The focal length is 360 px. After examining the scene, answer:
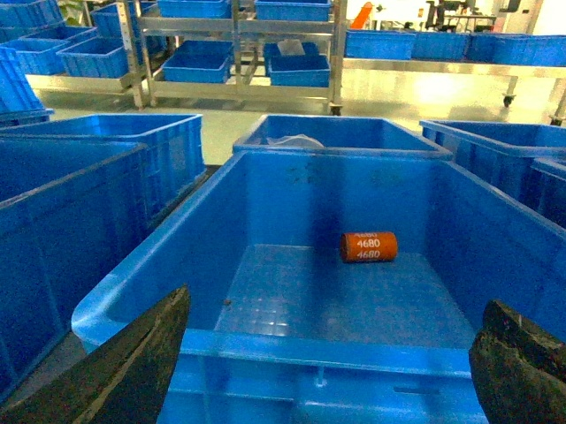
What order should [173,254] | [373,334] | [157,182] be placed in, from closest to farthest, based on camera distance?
[173,254], [373,334], [157,182]

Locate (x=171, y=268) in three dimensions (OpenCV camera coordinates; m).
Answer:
(-0.087, 0.035, 0.260)

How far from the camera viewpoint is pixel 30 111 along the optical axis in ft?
3.012

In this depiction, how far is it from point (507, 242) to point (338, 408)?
27.0 cm

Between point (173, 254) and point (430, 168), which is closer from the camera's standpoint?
point (173, 254)

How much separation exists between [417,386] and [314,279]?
0.345m

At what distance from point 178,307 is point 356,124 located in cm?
95.3

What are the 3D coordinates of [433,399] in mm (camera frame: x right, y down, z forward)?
(64, 80, 157)

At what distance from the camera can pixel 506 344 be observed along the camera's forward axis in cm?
8.6

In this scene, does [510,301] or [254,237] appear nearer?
[510,301]

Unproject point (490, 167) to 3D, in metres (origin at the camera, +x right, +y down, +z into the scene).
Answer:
(0.354, -0.094, 0.626)

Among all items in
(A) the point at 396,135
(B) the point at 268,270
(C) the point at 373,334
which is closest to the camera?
(C) the point at 373,334

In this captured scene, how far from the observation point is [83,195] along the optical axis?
410 millimetres

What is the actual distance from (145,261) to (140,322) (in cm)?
15.0

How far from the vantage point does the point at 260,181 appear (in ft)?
1.804

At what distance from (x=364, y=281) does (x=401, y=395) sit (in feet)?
1.133

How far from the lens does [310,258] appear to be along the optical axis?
546 mm

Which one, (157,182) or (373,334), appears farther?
(157,182)

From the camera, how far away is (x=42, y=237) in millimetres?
346

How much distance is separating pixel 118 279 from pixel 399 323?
0.330m

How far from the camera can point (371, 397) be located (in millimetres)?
158

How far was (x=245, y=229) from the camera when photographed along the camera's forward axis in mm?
555

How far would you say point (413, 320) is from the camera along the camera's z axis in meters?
0.426
